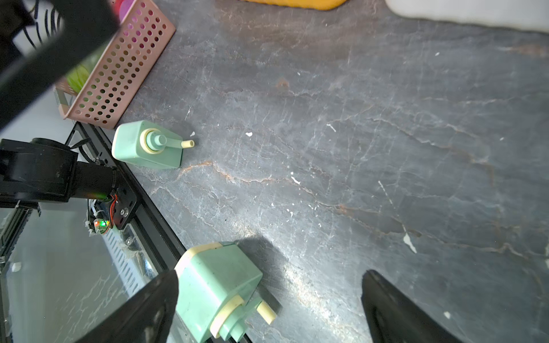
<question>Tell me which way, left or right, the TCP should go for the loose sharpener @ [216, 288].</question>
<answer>Left</answer>
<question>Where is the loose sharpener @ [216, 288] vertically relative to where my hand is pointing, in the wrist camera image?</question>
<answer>Down 2.9 in</answer>
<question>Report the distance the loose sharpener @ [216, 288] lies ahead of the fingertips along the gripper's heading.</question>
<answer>1.8 in</answer>
